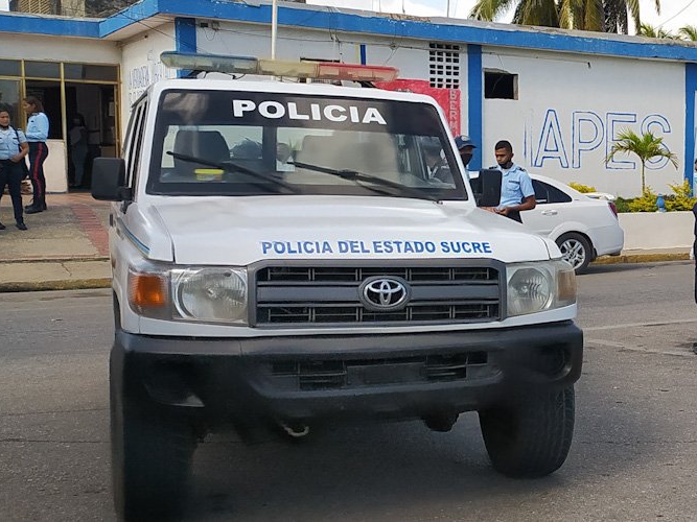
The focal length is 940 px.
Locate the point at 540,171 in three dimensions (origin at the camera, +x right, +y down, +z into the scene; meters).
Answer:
(4.23, -1.96, 20.51)

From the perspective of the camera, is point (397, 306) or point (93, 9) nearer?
point (397, 306)

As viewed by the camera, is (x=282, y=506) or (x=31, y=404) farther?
(x=31, y=404)

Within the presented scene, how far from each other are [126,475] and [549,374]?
5.75 ft

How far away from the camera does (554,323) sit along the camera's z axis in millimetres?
3926

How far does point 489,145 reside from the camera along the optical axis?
19923 mm

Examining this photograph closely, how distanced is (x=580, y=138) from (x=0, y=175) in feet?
41.0

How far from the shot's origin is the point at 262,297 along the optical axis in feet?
11.7

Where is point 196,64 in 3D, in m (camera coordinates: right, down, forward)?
(-1.01, -1.32, 6.28)

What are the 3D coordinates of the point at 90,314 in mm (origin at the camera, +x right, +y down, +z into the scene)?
(-2639, 550, 9614)

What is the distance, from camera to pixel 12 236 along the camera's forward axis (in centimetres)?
1434

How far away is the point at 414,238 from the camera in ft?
12.4

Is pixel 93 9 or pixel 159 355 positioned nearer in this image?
pixel 159 355

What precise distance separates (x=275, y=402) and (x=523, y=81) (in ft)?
58.3

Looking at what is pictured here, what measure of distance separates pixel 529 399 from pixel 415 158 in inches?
66.0

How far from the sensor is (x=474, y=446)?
4.98m

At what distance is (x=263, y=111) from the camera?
4.97 meters

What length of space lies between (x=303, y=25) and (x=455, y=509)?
14889 millimetres

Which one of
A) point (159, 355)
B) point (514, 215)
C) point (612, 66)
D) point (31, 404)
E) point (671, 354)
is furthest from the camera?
point (612, 66)

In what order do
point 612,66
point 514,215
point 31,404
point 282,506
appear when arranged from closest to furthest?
1. point 282,506
2. point 31,404
3. point 514,215
4. point 612,66

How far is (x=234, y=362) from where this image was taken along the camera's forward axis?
3.48m

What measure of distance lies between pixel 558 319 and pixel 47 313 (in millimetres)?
7044

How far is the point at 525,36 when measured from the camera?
19.9 metres
